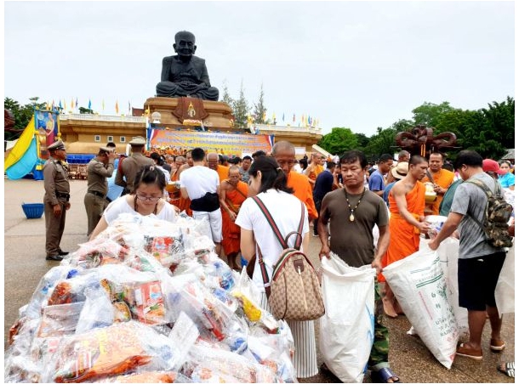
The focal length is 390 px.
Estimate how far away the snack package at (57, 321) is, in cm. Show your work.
Endpoints: (37, 335), (84, 302)
True size ~ 24.6 cm
Size in the image = sqrt((84 - 37)**2 + (335 - 302)**2) = 57 px
Distance from the camera = focal length * true size / size in the image = 390 * 24.6 / 57 = 168.3 cm
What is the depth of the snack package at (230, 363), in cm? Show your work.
Endpoints: (183, 372), (273, 372)
True size ~ 35.7 cm
Size in the image = 273 - 183 = 90 px
Distance from the camera = focal length * true size / size in the image = 390 * 35.7 / 90 = 154.7 cm
